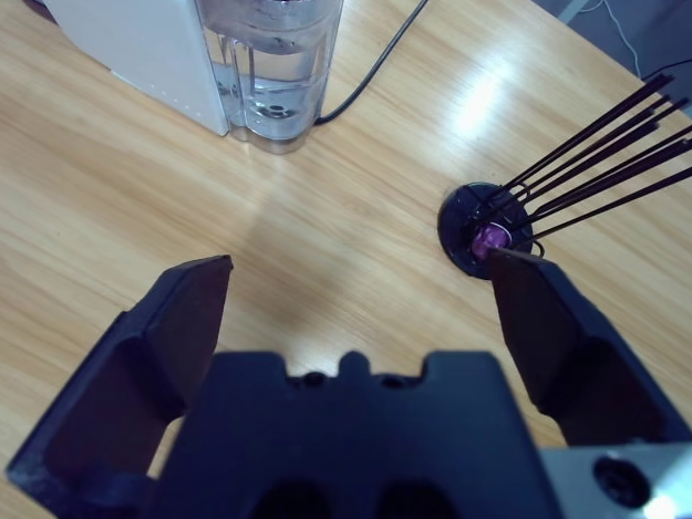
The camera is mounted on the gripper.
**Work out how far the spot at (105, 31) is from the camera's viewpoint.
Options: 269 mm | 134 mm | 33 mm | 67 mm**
269 mm

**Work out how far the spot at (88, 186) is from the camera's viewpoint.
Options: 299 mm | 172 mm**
299 mm

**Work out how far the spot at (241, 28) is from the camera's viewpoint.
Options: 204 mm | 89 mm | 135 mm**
204 mm

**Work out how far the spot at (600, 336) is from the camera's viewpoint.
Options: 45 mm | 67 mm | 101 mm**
67 mm

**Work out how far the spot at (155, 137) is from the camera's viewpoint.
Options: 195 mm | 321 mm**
321 mm

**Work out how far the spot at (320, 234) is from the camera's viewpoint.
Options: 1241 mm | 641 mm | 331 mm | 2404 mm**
331 mm

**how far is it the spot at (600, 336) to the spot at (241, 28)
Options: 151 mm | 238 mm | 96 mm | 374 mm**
238 mm

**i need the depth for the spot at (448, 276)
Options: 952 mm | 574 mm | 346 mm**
346 mm

